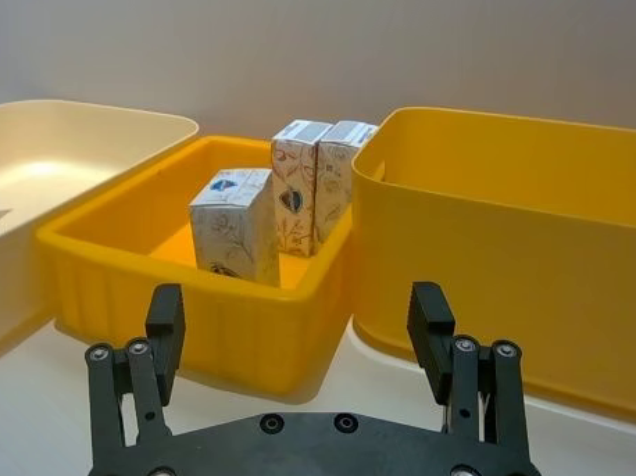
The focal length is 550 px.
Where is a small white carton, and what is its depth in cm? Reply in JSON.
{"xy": [338, 146], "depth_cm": 41.2}
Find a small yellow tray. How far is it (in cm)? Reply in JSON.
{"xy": [254, 336], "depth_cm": 29.7}
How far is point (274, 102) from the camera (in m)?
0.527
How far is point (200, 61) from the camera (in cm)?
54.2
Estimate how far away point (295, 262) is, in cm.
44.6
